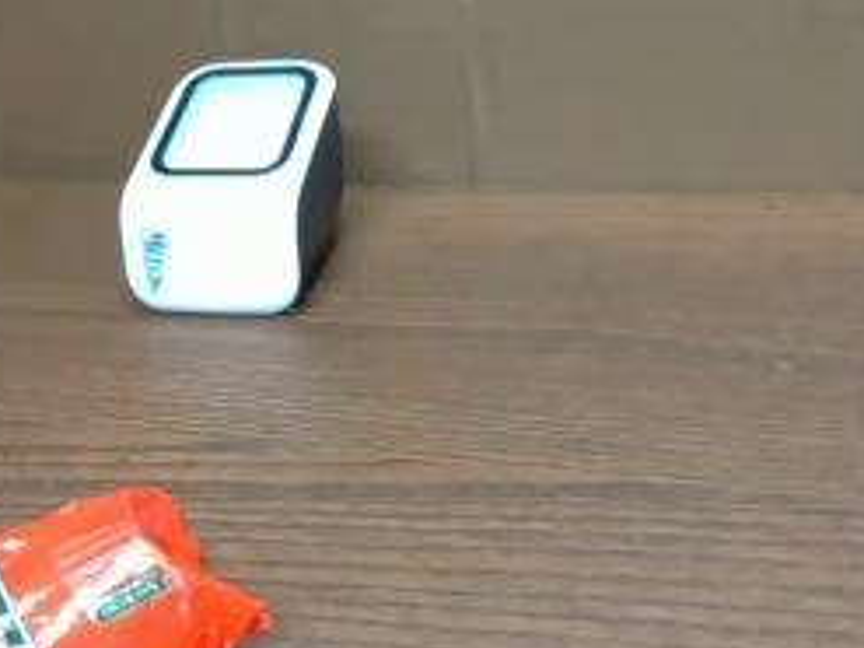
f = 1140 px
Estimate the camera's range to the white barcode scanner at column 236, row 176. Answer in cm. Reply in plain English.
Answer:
The distance from the camera to the white barcode scanner at column 236, row 176 is 53.8cm.
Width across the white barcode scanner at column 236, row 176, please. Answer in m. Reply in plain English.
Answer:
A gripper closing on the white barcode scanner at column 236, row 176 needs an opening of about 0.106m.
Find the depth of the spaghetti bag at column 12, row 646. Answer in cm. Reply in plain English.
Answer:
The depth of the spaghetti bag at column 12, row 646 is 31.3cm.
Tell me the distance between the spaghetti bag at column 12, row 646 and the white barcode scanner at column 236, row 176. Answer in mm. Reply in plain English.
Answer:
The distance separating the spaghetti bag at column 12, row 646 and the white barcode scanner at column 236, row 176 is roughly 267mm.
